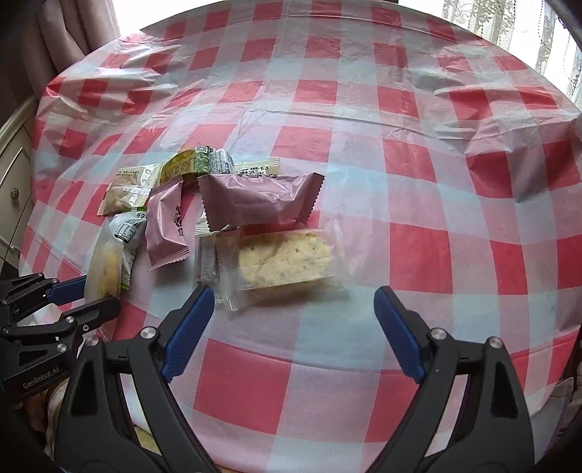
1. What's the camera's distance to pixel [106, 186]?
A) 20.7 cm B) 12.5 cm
A) 20.7 cm
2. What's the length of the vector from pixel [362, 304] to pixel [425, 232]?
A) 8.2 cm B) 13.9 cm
A) 8.2 cm
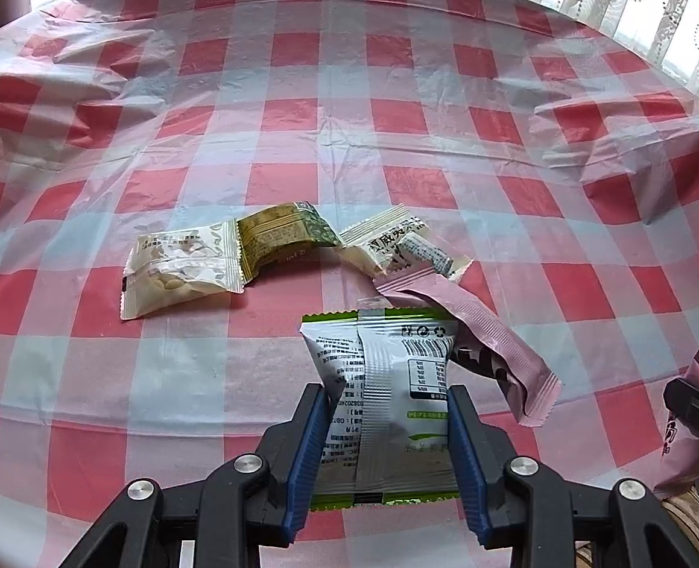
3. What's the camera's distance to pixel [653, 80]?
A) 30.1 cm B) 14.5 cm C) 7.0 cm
A) 30.1 cm
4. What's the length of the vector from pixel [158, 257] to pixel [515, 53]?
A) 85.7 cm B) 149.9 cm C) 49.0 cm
C) 49.0 cm
